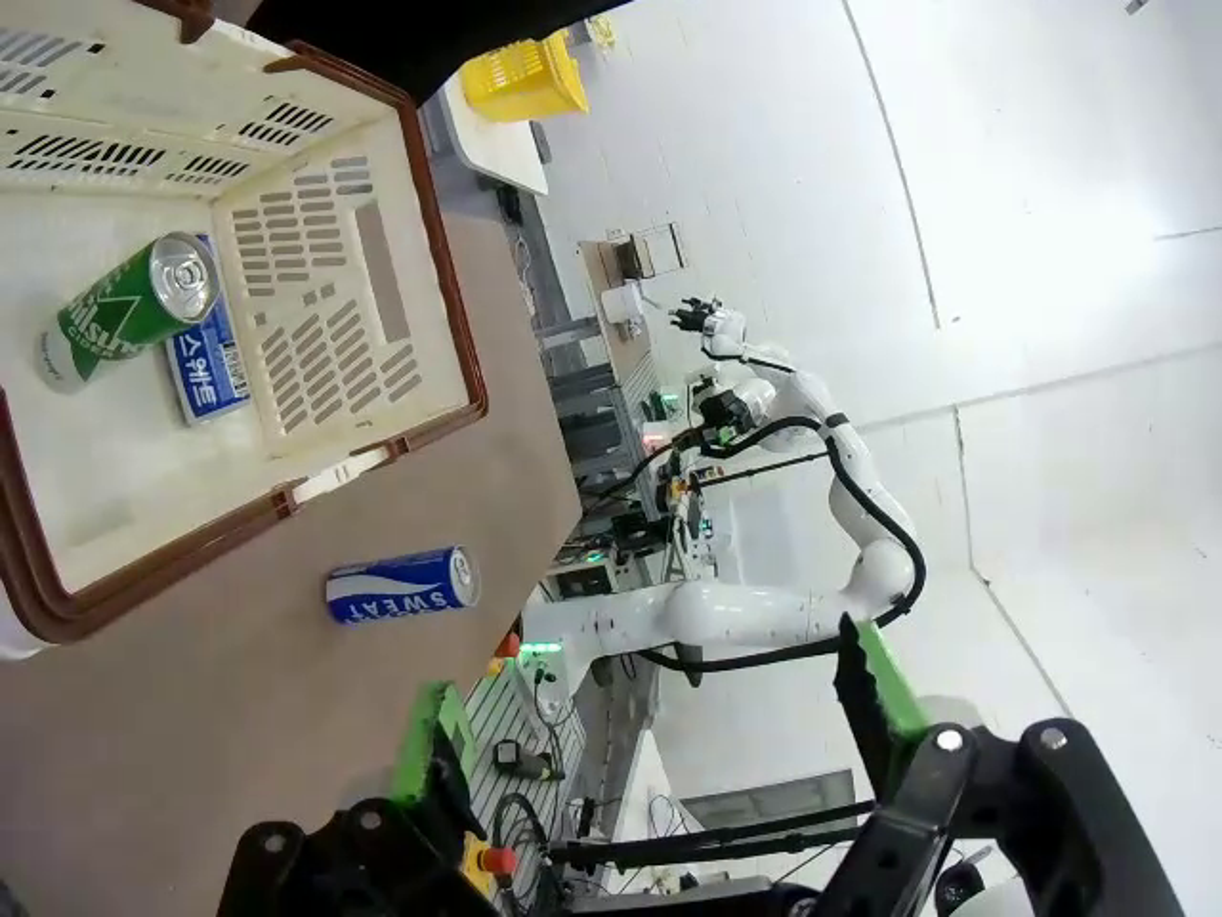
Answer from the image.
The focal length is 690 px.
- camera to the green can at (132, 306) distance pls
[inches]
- 11.1 inches.
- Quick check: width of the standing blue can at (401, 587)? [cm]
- 4.7 centimeters.
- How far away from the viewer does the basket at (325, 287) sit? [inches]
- 19.4 inches.
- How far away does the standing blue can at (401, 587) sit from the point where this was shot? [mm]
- 546 millimeters.
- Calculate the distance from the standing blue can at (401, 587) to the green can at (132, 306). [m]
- 0.325 meters.
